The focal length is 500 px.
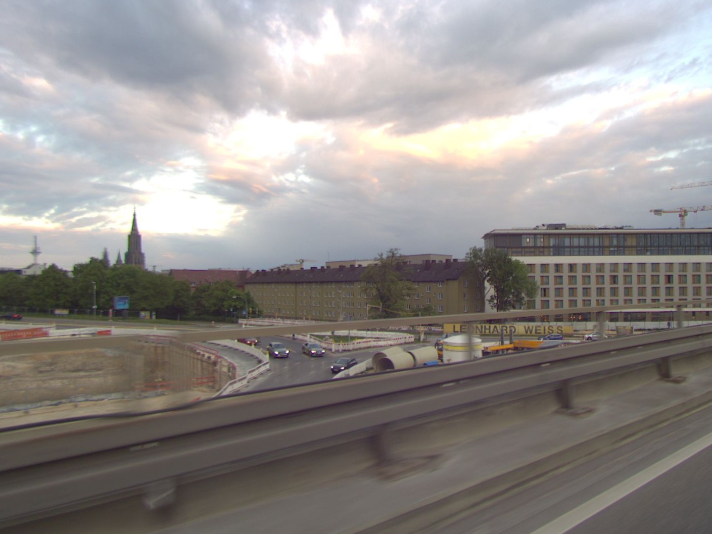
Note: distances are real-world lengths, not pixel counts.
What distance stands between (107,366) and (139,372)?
21.1ft

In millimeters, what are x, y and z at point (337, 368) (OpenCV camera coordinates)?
(-1917, 10602, 54692)

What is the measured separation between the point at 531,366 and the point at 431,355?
11811 millimetres

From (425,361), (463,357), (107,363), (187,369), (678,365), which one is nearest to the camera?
(678,365)

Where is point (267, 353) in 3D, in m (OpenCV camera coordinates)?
(-10.18, 9.74, 59.14)

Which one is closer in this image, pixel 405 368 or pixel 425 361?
pixel 405 368

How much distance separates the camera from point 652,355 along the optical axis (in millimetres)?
5705

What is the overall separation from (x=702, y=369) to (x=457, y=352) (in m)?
23.0

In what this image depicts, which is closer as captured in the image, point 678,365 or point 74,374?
point 678,365

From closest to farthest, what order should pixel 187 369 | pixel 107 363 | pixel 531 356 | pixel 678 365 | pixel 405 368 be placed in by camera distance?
1. pixel 678 365
2. pixel 405 368
3. pixel 531 356
4. pixel 187 369
5. pixel 107 363

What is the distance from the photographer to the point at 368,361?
56738 millimetres

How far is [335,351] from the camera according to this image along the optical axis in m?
70.2

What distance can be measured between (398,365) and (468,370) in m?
22.9

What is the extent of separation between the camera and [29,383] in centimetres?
7017

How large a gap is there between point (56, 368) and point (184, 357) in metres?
18.7

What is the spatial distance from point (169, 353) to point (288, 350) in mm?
19691

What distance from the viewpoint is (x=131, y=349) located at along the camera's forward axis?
77.3m

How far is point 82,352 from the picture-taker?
77.0 meters

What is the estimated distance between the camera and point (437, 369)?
5680 cm

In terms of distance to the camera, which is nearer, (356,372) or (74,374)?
(356,372)

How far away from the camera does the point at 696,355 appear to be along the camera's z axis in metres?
6.98

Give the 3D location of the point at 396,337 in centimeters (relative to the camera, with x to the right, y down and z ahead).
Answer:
(636, 1056, 7723)

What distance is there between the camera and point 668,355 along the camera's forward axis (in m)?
6.25
